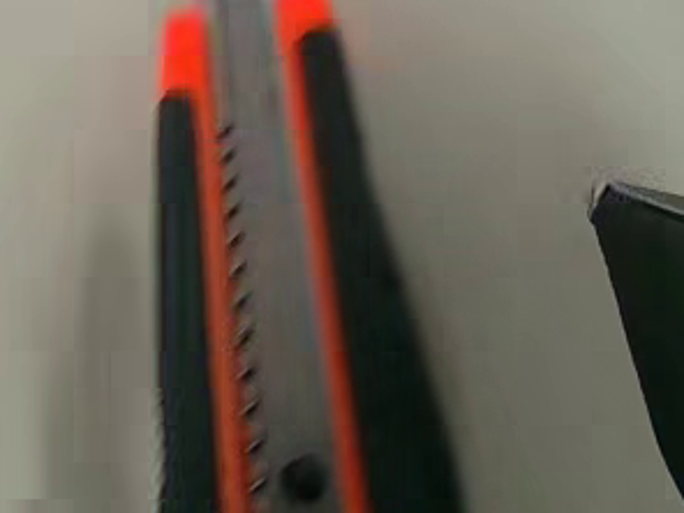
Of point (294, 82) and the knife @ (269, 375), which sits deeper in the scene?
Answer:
Point (294, 82) is the farther one.
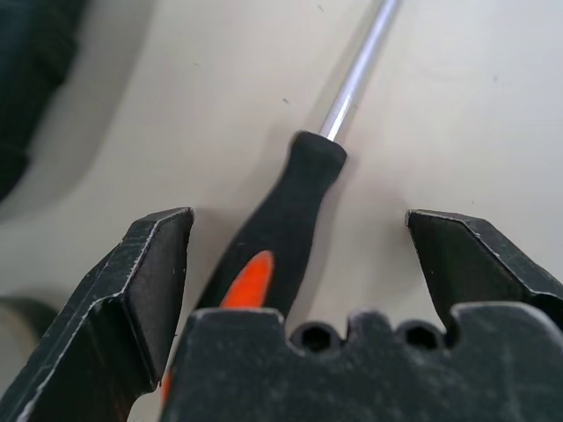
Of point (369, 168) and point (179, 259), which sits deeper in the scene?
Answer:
Point (369, 168) is the farther one.
